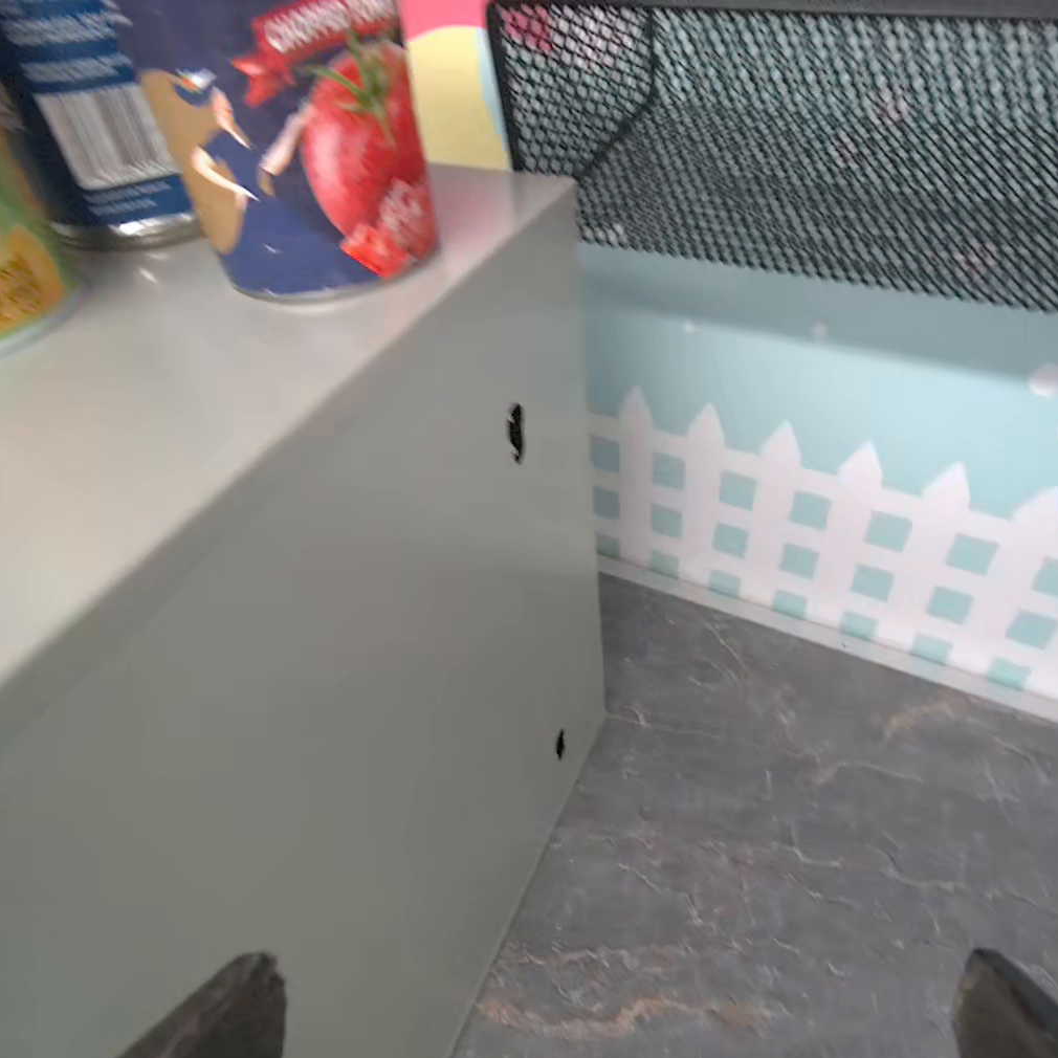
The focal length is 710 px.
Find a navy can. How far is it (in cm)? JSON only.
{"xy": [276, 85], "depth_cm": 18.3}
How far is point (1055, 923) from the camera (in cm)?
43.4
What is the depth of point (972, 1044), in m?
0.089
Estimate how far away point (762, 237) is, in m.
0.274
